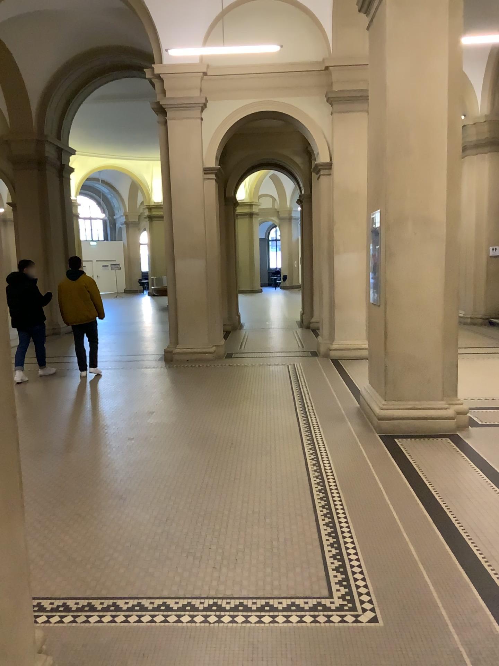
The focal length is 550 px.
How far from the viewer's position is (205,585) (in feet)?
9.16

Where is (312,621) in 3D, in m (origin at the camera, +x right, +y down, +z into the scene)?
(0.29, 1.34, 2.49)

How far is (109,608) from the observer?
262cm

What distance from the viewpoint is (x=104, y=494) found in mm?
3883

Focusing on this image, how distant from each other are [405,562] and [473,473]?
142 centimetres

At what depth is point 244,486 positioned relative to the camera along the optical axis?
398 cm

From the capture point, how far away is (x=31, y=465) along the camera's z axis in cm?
444

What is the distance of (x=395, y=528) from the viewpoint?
331cm

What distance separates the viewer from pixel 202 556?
3053 millimetres

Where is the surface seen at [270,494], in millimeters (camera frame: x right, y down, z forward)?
(152, 1169, 3832)

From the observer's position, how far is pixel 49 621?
8.36 feet

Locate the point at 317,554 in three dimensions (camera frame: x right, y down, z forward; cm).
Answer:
(38, 126, 305)

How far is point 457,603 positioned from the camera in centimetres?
258

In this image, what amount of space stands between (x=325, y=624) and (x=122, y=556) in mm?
1204
